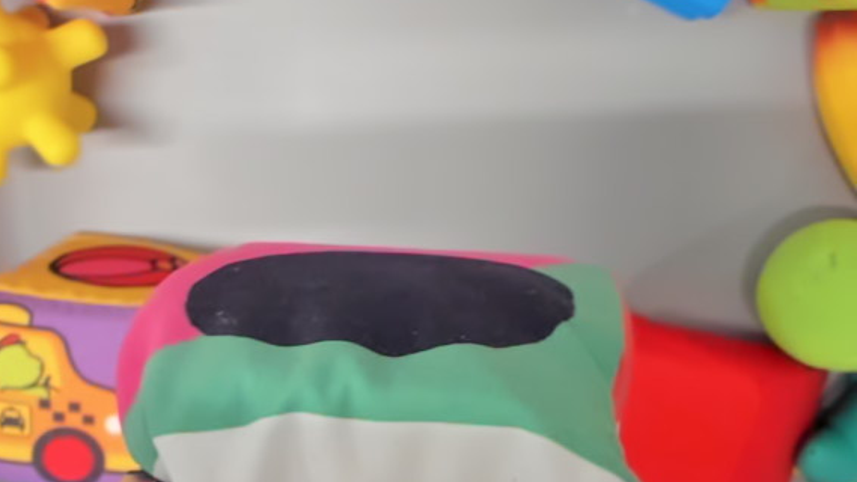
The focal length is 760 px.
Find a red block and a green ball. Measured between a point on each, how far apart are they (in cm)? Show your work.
Red block: at (717, 413), depth ~ 30.8 cm
Green ball: at (808, 280), depth ~ 29.4 cm
Offset across the image ~ 6.0 cm
Depth offset = 30.8 - 29.4 = 1.4 cm
Distance = sqrt(offset across the image**2 + depth offset**2) = sqrt(6.0**2 + 1.4**2) = 6.2 cm
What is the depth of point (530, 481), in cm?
8.0
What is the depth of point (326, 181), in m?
0.328
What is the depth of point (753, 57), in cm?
31.0
